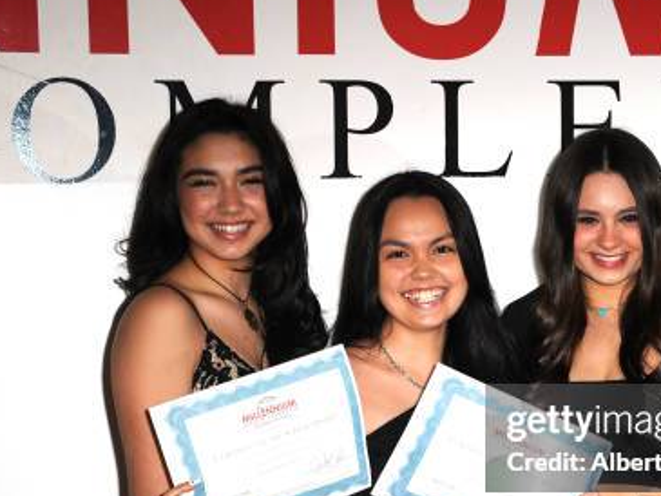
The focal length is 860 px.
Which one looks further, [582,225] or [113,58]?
[113,58]

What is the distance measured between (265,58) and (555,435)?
1.41m

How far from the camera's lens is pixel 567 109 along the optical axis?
100 inches

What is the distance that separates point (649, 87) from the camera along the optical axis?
2.55m

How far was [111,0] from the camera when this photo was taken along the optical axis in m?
2.56

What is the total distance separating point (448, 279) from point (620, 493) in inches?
25.3

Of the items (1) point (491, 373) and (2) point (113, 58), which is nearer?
(1) point (491, 373)

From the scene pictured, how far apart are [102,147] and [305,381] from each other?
1190mm

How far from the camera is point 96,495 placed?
2624 mm

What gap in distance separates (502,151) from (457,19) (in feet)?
1.33

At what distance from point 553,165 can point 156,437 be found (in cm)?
127

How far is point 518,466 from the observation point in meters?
1.73

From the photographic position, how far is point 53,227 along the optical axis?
102 inches

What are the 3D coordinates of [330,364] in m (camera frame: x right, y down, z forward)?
(0.00, 0.24, 1.74)

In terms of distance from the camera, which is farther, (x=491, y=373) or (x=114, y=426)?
(x=114, y=426)

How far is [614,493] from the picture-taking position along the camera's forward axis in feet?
6.26

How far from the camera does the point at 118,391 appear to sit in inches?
68.8

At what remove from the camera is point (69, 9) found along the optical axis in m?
2.57

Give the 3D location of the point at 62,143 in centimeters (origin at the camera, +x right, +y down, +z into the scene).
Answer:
(-77, -30, 258)

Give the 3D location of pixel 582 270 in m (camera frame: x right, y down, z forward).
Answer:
(0.61, 0.05, 2.07)

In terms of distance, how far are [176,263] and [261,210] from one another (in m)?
0.23
